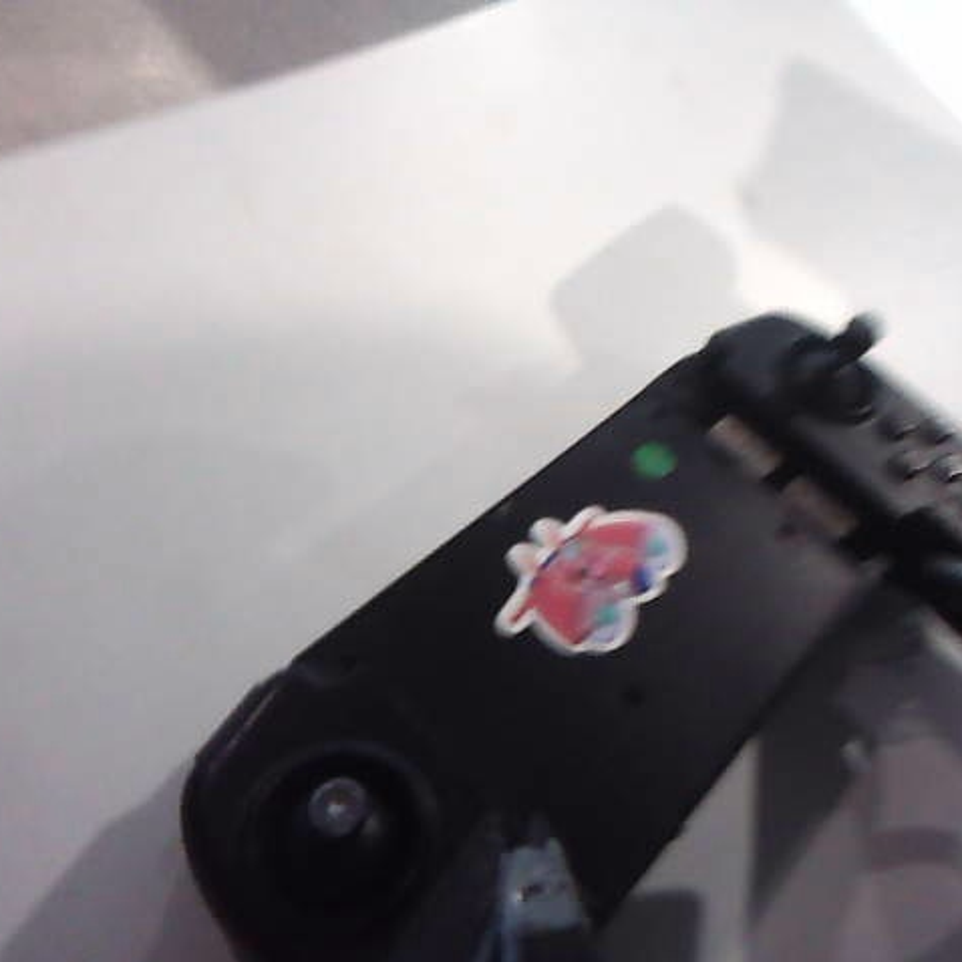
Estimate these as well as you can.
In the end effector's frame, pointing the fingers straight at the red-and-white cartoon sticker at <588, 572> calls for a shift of 0.006 meters to the right and 0.043 meters down.
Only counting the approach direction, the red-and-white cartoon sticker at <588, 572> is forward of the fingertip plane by 0.114 meters.
